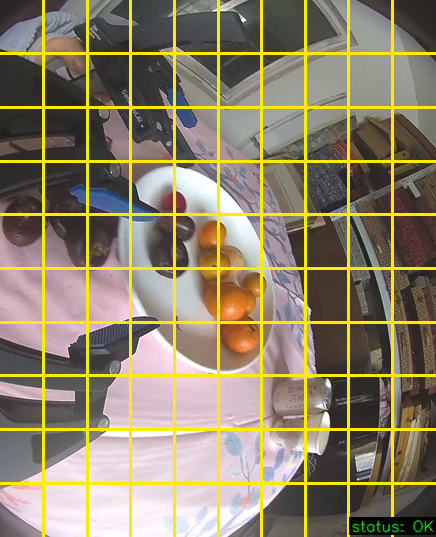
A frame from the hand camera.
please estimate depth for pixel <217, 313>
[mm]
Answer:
209
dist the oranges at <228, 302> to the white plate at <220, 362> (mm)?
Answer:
63
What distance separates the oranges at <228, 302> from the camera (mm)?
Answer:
207
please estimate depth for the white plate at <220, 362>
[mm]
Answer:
195
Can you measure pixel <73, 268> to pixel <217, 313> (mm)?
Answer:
145
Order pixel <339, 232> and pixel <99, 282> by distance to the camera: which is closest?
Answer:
pixel <99, 282>
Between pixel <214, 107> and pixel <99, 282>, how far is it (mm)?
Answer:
1369
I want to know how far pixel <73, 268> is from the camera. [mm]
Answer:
145
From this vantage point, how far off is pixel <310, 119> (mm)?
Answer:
1027
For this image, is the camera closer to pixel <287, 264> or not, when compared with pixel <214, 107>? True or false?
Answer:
True
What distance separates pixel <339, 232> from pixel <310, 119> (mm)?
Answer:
834
